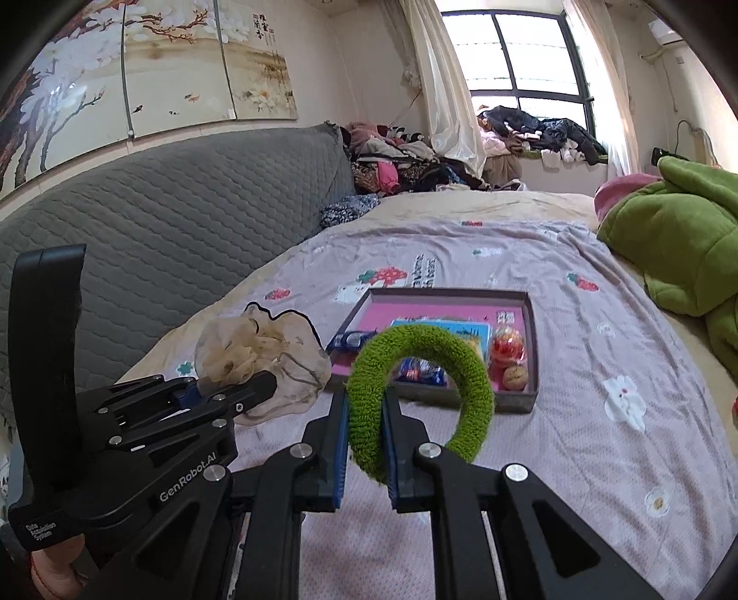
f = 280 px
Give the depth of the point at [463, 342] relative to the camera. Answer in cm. The depth is 12.5 cm.
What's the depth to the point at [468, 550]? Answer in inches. I'd say 1.6 in.
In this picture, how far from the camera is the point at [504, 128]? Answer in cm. I'd estimate 198.8 cm.
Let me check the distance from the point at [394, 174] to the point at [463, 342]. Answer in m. Best guess: 1.839 m.
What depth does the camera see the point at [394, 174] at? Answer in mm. About 1673 mm.
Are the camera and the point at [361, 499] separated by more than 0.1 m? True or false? True
